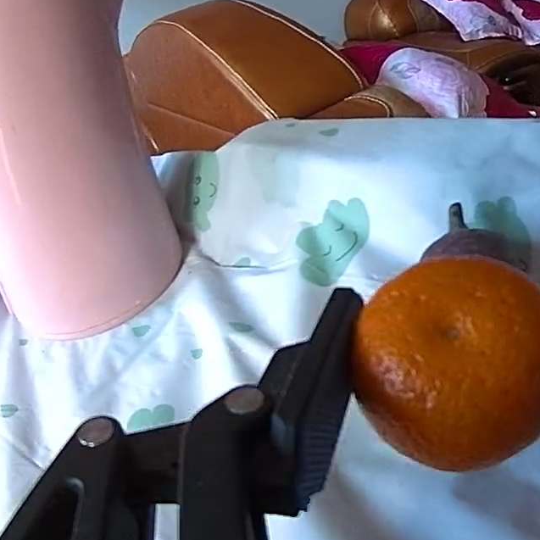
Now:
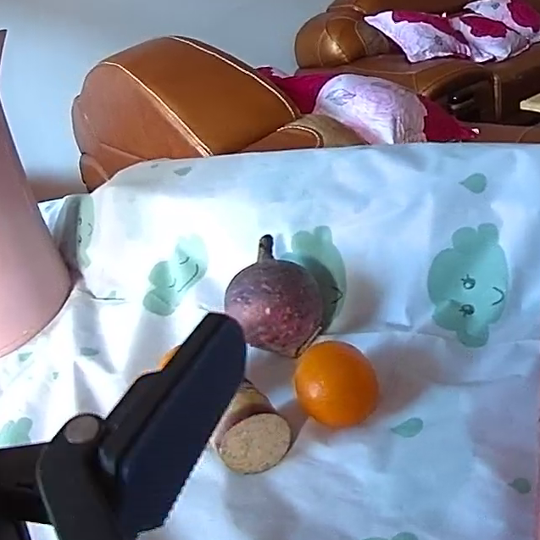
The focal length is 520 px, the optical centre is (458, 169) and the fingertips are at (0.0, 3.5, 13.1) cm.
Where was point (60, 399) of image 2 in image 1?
[208, 378]
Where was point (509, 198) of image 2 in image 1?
out of view
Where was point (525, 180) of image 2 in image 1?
out of view
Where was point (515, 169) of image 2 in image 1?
out of view
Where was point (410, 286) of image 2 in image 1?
out of view
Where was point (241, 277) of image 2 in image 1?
[445, 245]
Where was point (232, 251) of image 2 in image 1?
[403, 219]
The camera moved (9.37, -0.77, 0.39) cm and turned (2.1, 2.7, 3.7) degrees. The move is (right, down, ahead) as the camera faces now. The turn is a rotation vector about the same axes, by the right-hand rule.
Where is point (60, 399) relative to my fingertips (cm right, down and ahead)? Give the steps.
Same point in image 1: (208, 378)
Lens distortion: too large to triangulate
Depth ≈ 19.7 cm
Right of the camera ≈ -21.3 cm
Down from the camera ≈ 12.3 cm
Offset = (right, down, depth) − fingertips = (-21.3, 12.3, 19.7) − (0.0, 3.5, 13.1) = (-21.3, 8.8, 6.6) cm
Between the fingers? no
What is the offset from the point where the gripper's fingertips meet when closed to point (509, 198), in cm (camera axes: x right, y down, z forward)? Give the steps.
Same point in image 1: out of view, so can't triangulate
Depth ≈ 28.4 cm
Right of the camera = (x − centre x) × depth / focal length = (509 − 458) × 28.4 / 520 = 2.8 cm
Down from the camera = (y − centre y) × depth / focal length = (198 − 169) × 28.4 / 520 = 1.6 cm
Offset = (right, down, depth) − fingertips = (2.8, 1.6, 28.4) − (0.0, 3.5, 13.1) = (2.8, -1.9, 15.3) cm
Between the fingers? no
